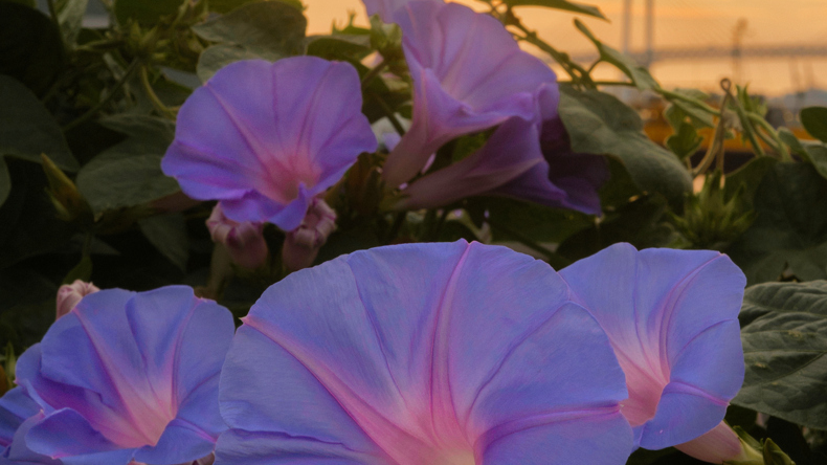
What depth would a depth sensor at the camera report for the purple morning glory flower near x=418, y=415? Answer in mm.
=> approx. 275 millimetres
